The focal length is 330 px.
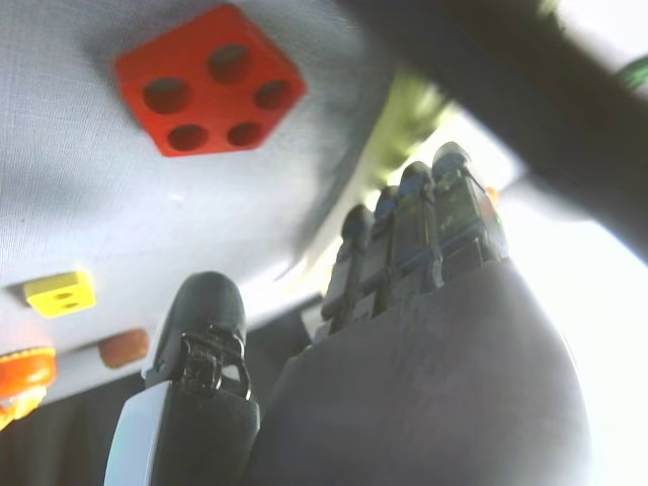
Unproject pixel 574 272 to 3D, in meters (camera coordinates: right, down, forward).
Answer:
(0.353, 0.032, 0.499)

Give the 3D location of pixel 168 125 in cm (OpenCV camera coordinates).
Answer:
(-5.2, -3.8, 9.7)

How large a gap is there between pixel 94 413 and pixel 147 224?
2.198 ft

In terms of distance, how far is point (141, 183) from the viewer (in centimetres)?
12.5

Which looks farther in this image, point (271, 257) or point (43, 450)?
point (43, 450)

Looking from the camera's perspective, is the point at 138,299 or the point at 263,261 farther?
the point at 263,261

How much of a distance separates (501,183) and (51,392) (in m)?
0.72

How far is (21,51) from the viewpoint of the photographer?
0.07 meters

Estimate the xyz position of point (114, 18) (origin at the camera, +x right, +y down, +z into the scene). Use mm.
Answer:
(-50, -51, 70)

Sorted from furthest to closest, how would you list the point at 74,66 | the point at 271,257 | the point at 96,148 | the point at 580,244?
the point at 580,244
the point at 271,257
the point at 96,148
the point at 74,66

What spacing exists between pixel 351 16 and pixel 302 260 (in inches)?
10.82

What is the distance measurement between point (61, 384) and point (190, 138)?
1.780ft

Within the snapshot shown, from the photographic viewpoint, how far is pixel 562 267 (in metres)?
0.50

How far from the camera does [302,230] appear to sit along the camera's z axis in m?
0.26

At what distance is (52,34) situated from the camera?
68mm

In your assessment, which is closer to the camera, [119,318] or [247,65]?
[247,65]

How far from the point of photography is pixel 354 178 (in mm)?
199

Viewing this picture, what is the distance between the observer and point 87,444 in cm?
58.1

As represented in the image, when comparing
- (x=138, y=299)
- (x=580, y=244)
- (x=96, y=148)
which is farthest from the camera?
(x=580, y=244)

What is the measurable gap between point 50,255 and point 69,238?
0.01 m

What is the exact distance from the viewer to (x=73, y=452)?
56.8 centimetres

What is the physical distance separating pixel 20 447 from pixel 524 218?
0.91 metres

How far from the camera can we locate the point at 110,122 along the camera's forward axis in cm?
9.5
